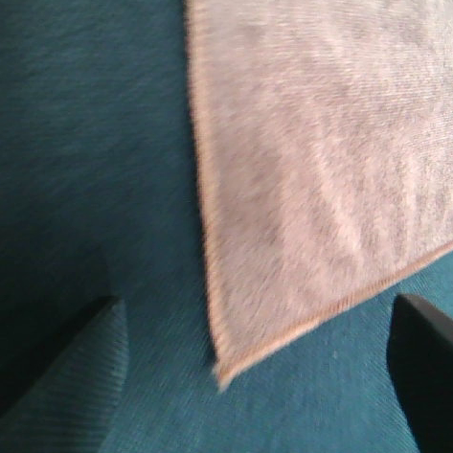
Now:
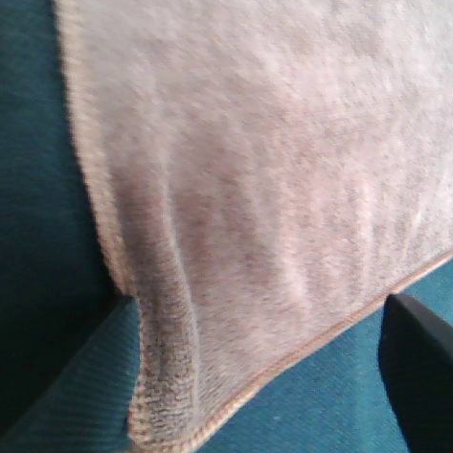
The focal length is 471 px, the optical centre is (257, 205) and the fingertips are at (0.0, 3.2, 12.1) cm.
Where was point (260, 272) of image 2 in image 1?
[323, 225]
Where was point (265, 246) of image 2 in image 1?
[328, 203]
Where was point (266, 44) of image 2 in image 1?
[333, 31]
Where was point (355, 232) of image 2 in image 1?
[401, 199]
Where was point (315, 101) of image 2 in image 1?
[371, 82]
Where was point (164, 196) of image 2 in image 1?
[254, 154]
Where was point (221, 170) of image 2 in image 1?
[297, 136]
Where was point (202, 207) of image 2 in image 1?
[283, 165]
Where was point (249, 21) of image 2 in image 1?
[321, 11]
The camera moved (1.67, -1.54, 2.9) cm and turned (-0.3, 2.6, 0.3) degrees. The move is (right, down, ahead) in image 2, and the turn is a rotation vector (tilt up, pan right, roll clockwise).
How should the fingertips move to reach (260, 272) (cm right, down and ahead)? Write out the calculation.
In image 1: (323, 225)
Lens distortion: small
Without the rotation = (323, 225) rotated by (0.3, -2.6, -0.3) degrees = (301, 222)
Parallax in y = 222 - 272 = -50 px
Pixels from centre = 222 - 205 = 17 px
Depth = (focal length * move down - pixels from centre * move ahead) / parallax = (471 * (-1.54) - 17 * 2.9) / (-50) = (-725.34 - 49.3) / (-50) = -774.64 / (-50) = 15.5 cm
Right of the camera = (x - centre x) * depth / focal length = (260 - 257) * 15.5 / 471 = 0.1 cm
Down from the camera = (y - centre y) * depth / focal length = (272 - 205) * 15.5 / 471 = 2.2 cm
From the fingertips = (right, down, depth) - fingertips = (0.1, 2.2, 15.5) - (0.0, 3.2, 12.1) = (0.1, -1.0, 3.4) cm
Between the fingers? no
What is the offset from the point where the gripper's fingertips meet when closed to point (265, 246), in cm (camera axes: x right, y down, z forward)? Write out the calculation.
In image 1: (328, 203)
Lens distortion: small
Without the rotation = (328, 203) rotated by (0.3, -2.6, -0.3) degrees = (306, 200)
Parallax in y = 200 - 246 = -46 px
Pixels from centre = 200 - 205 = -5 px
Depth = (focal length * move down - pixels from centre * move ahead) / parallax = (471 * (-1.54) - (-5) * 2.9) / (-46) = (-725.34 - (-14.5)) / (-46) = -710.84 / (-46) = 15.5 cm
Right of the camera = (x - centre x) * depth / focal length = (265 - 257) * 15.5 / 471 = 0.3 cm
Down from the camera = (y - centre y) * depth / focal length = (246 - 205) * 15.5 / 471 = 1.3 cm
From the fingertips = (right, down, depth) - fingertips = (0.3, 1.3, 15.5) - (0.0, 3.2, 12.1) = (0.3, -1.9, 3.4) cm
Between the fingers? no
